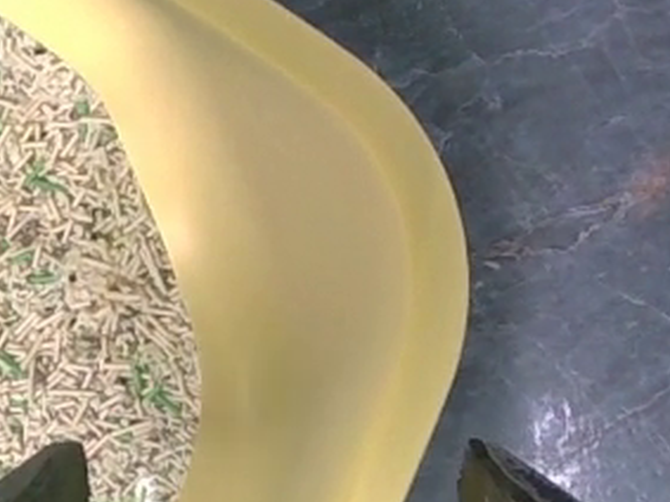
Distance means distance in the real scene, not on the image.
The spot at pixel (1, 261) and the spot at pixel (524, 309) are seven inches apart.
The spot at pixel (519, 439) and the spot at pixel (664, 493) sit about two inches from each other.
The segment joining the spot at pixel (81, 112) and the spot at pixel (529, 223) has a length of six inches.
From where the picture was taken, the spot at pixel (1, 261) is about twelve inches away.
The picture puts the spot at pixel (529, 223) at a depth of eleven inches.
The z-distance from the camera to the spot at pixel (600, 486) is eleven inches.
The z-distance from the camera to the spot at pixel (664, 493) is eleven inches.
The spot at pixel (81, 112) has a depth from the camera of eleven inches.
